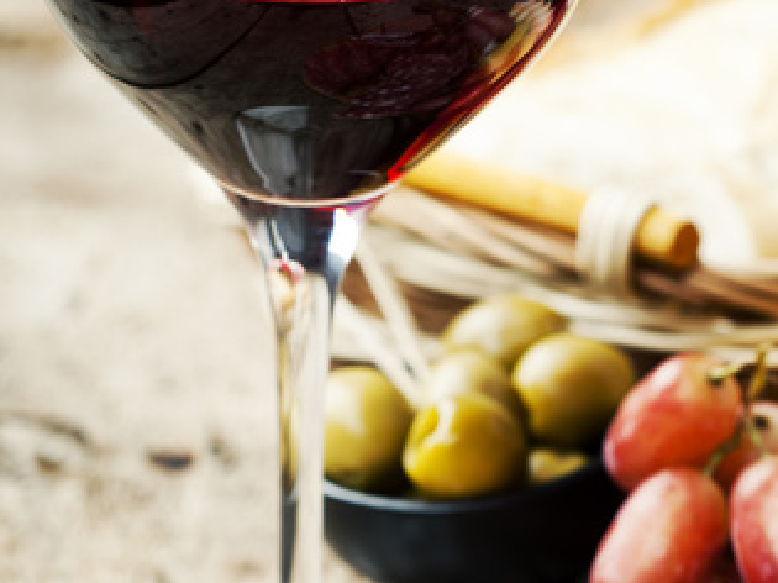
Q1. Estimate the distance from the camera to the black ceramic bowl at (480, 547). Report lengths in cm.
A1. 52.2 cm.

